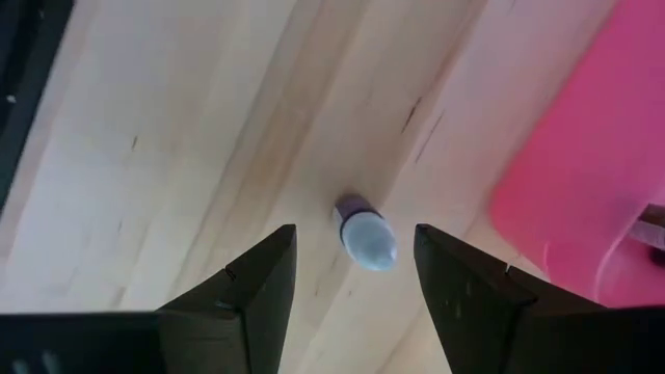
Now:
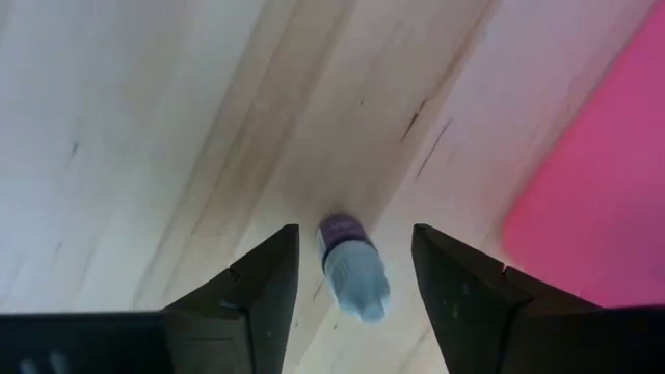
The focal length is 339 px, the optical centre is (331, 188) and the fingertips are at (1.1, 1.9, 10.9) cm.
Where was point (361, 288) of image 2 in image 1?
[373, 244]
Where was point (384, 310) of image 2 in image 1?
[393, 260]
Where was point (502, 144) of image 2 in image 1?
[487, 132]
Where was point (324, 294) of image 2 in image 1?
[341, 260]
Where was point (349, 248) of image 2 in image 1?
[361, 218]
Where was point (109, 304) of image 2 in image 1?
[154, 285]
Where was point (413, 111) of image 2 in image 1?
[410, 107]
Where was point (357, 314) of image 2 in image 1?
[373, 265]
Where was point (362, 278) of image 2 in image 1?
[374, 238]
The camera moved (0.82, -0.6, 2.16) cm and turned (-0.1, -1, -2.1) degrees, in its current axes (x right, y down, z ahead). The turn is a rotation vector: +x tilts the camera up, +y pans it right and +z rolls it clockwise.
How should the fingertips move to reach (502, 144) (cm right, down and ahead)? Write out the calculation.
Match in image 1: (487, 132)
Lens distortion: small
With the camera's turn undone = (487, 132) rotated by (0.1, 1, 2.1) degrees = (496, 137)
Shift in y = 137 − 144 = -7 px, too small to triangulate
Depth by eye ≈ 12.7 cm
Right of the camera = (x − centre x) × depth / focal length = (502 − 331) × 12.7 / 339 = 6.4 cm
Down from the camera = (y − centre y) × depth / focal length = (144 − 188) × 12.7 / 339 = -1.6 cm
Offset = (right, down, depth) − fingertips = (6.4, -1.6, 12.7) − (1.1, 1.9, 10.9) = (5.3, -3.5, 1.8) cm
Between the fingers? no
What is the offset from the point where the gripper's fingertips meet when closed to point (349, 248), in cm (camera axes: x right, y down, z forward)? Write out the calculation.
Match in image 1: (361, 218)
Lens distortion: small
With the camera's turn undone = (361, 218) rotated by (0.1, 1, 2.1) degrees = (366, 219)
Shift in y = 219 − 248 = -29 px
Pixels from centre = 219 − 188 = 31 px
Depth = (focal length × move down − pixels from centre × move ahead) / shift = (339 × (-0.6) − 31 × 2.16) / (-29) = (-203.4 − 66.96) / (-29) = -270.36 / (-29) = 9.3 cm
Right of the camera = (x − centre x) × depth / focal length = (349 − 331) × 9.3 / 339 = 0.5 cm
Down from the camera = (y − centre y) × depth / focal length = (248 − 188) × 9.3 / 339 = 1.6 cm
Offset = (right, down, depth) − fingertips = (0.5, 1.6, 9.3) − (1.1, 1.9, 10.9) = (-0.6, -0.3, -1.6) cm
Between the fingers? yes
